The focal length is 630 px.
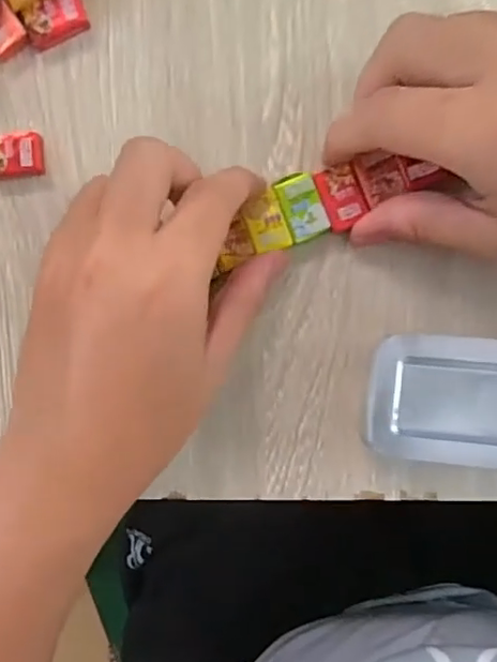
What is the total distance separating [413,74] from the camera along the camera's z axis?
23.4cm

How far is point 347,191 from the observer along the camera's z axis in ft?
0.895

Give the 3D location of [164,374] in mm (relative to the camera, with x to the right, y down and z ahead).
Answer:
(-31, 17, 222)

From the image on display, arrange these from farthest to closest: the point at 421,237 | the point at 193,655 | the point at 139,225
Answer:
the point at 193,655 > the point at 421,237 > the point at 139,225

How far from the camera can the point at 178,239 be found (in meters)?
0.226

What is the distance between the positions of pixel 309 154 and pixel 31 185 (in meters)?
0.125

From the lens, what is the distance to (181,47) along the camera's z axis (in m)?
0.285

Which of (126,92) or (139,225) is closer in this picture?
(139,225)

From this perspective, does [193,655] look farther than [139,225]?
Yes

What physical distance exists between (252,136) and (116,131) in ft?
0.198

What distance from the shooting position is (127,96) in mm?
286

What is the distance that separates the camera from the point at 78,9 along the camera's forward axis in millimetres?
279

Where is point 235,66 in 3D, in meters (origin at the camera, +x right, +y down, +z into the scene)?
(-0.008, -0.111, 0.284)

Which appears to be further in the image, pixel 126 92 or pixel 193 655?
pixel 193 655

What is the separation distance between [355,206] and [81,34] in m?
0.142

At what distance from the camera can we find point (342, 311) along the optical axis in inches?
11.13

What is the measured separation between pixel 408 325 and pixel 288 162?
87mm

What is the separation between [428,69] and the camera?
0.231 m

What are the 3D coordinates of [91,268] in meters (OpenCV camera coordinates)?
(-0.057, -0.021, 0.221)

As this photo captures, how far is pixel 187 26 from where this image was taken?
285mm

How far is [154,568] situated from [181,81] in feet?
1.160

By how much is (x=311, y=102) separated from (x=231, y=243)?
0.225ft

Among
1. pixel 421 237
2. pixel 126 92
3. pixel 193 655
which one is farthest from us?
pixel 193 655
